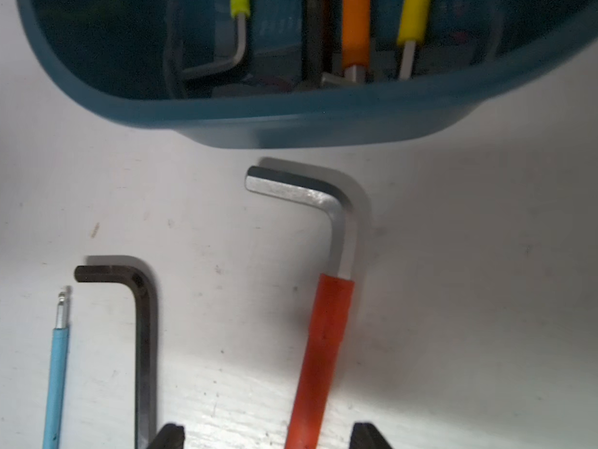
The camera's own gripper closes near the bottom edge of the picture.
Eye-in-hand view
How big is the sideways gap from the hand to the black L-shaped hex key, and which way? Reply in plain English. Roughly 2.5 inches to the left for the black L-shaped hex key.
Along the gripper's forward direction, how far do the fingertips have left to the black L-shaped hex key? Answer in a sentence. That'd be 2.7 inches.
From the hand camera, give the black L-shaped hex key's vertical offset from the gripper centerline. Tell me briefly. Approximately 0.5 inches up.
